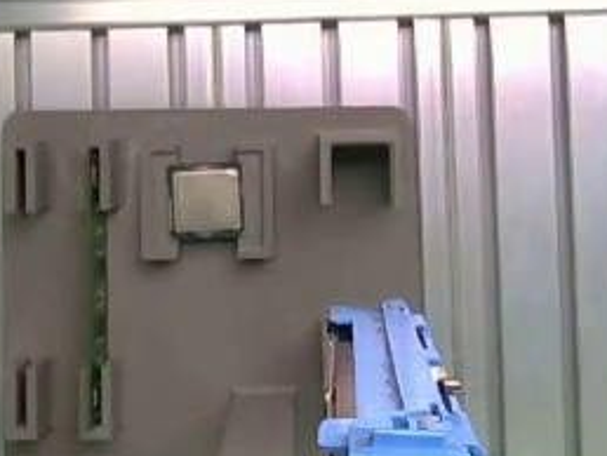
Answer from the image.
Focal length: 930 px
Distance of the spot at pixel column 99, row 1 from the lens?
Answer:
roughly 473 mm
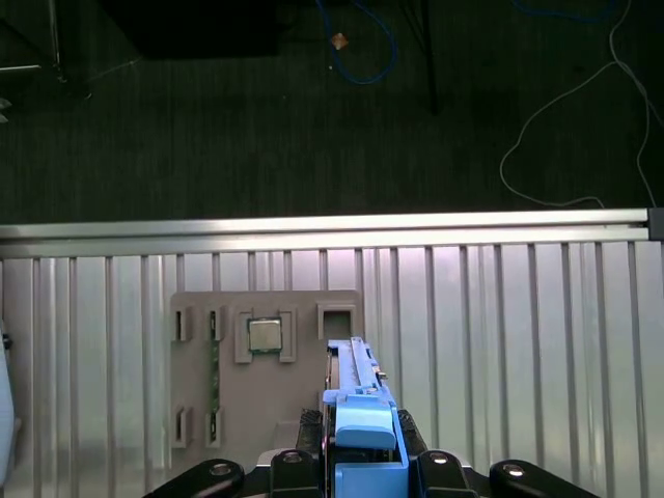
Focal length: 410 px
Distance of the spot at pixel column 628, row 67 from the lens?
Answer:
roughly 1342 mm
